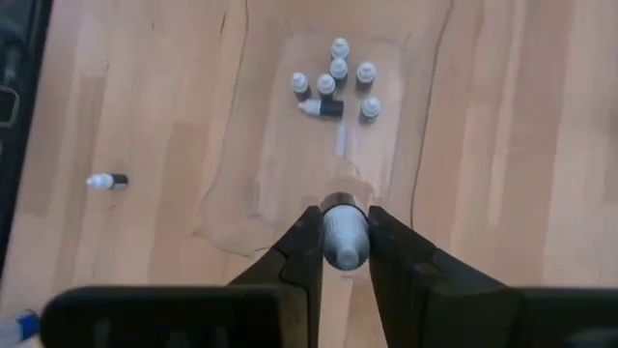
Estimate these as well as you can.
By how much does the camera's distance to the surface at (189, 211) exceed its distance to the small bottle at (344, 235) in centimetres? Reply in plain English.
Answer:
The surface at (189, 211) is 27.7 cm farther back.
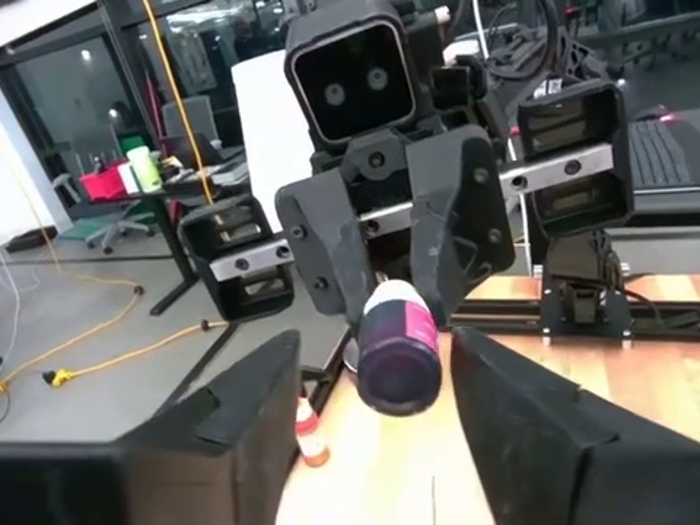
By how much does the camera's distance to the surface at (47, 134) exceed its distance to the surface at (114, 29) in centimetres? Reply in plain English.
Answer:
The surface at (47, 134) is 102.7 cm farther back.
